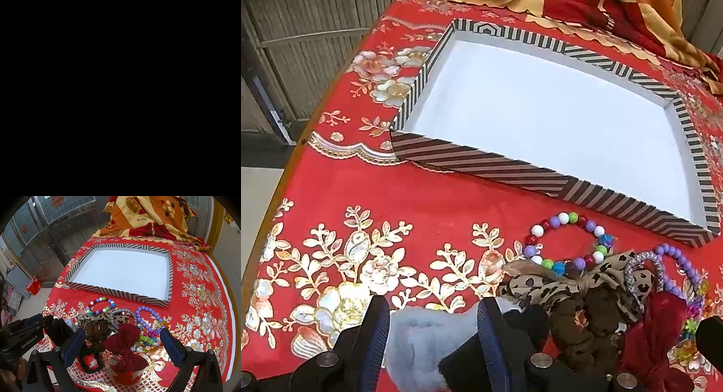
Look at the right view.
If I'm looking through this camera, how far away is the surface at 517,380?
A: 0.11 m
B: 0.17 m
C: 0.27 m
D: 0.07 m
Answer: D
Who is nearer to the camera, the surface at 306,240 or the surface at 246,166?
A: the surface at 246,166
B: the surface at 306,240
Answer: B
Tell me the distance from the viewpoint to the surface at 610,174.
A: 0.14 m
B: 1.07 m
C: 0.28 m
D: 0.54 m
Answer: C
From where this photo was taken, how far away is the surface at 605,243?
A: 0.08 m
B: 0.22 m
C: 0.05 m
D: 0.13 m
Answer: B
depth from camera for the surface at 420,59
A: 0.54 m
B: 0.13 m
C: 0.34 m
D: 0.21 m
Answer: C
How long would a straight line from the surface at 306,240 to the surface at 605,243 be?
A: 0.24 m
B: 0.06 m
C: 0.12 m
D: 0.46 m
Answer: A
